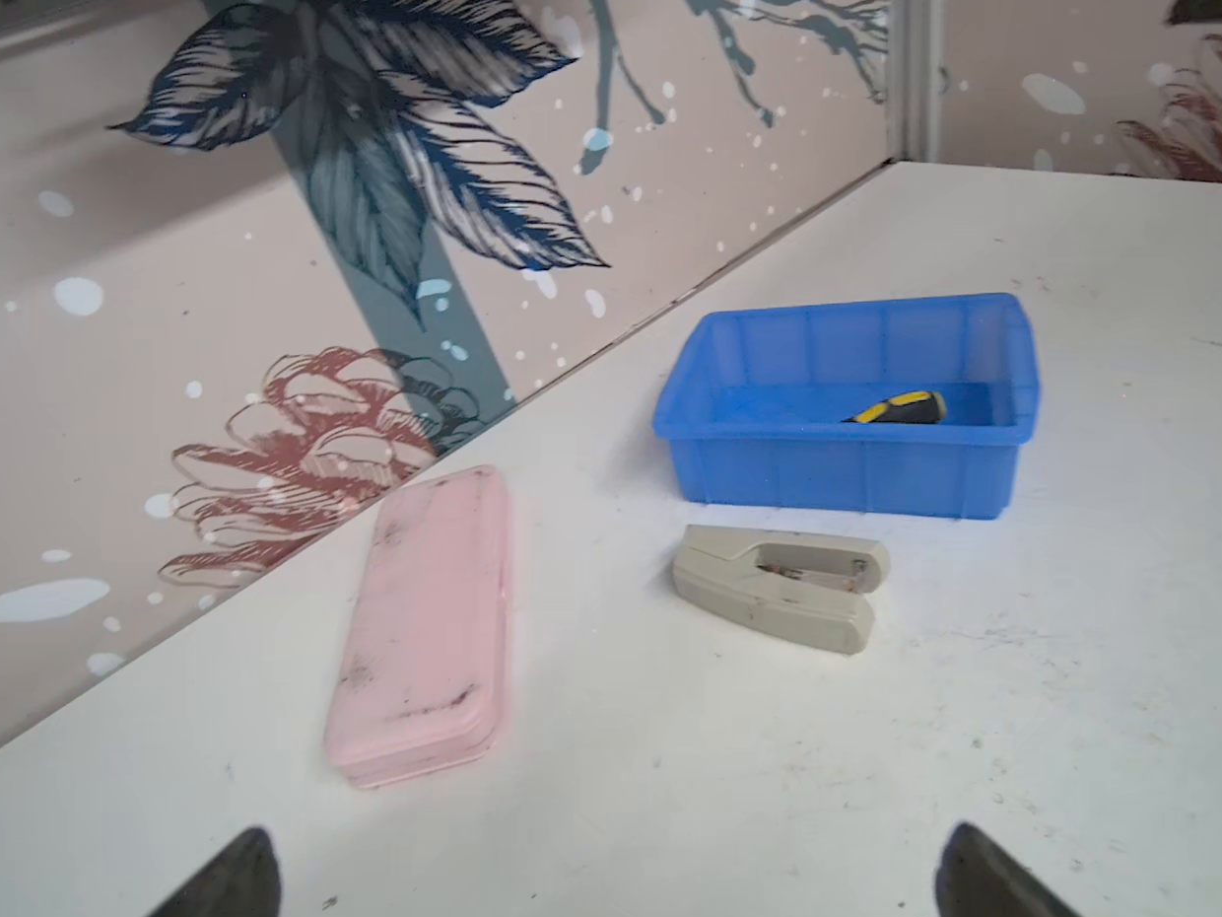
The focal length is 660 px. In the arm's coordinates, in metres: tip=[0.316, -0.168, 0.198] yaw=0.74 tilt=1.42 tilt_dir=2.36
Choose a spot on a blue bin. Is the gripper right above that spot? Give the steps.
Blue bin: at (774, 372)
Going straight down, the gripper lands: below the image
Offset right in the image ≈ 0.090 m
Offset up in the image ≈ 0.381 m
Image right, in the arm's axes = (cos(yaw), sin(yaw)) = (cos(0.74), sin(0.74)) = (0.738, 0.674)
Image up, in the arm's axes = (-sin(yaw), cos(yaw)) = (-0.674, 0.738)
Move = offset right * image right + offset up * image up = 0.090 * (0.738, 0.674) + 0.381 * (-0.674, 0.738) = (-0.190, 0.342) m
Goal = tip + move = (0.316, -0.168) + (-0.190, 0.342) = (0.126, 0.174) m
Distance to move = sqrt((-0.190)^2 + 0.342^2) = 0.391 m
Lined up (within 0.02 m)? 0.391 >= 0.02, so no
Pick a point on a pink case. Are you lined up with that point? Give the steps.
Pink case: at (419, 704)
Going straight down, the gripper lands: below the image
Offset right in the image ≈ -0.132 m
Offset up in the image ≈ 0.157 m
Image right, in the arm's axes = (cos(yaw), sin(yaw)) = (cos(0.74), sin(0.74)) = (0.738, 0.674)
Image up, in the arm's axes = (-sin(yaw), cos(yaw)) = (-0.674, 0.738)
Move = offset right * image right + offset up * image up = -0.132 * (0.738, 0.674) + 0.157 * (-0.674, 0.738) = (-0.203, 0.027) m
Goal = tip + move = (0.316, -0.168) + (-0.203, 0.027) = (0.113, -0.141) m
Distance to move = sqrt((-0.203)^2 + 0.027^2) = 0.205 m
Lined up (within 0.02 m)? 0.205 >= 0.02, so no
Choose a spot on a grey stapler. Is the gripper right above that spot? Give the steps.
Grey stapler: at (780, 581)
Going straight down, the gripper lands: below the image
Offset right in the image ≈ 0.051 m
Offset up in the image ≈ 0.188 m
Image right, in the arm's axes = (cos(yaw), sin(yaw)) = (cos(0.74), sin(0.74)) = (0.738, 0.674)
Image up, in the arm's axes = (-sin(yaw), cos(yaw)) = (-0.674, 0.738)
Move = offset right * image right + offset up * image up = 0.051 * (0.738, 0.674) + 0.188 * (-0.674, 0.738) = (-0.089, 0.173) m
Goal = tip + move = (0.316, -0.168) + (-0.089, 0.173) = (0.227, 0.005) m
Distance to move = sqrt((-0.089)^2 + 0.173^2) = 0.195 m
Lined up (within 0.02 m)? 0.195 >= 0.02, so no
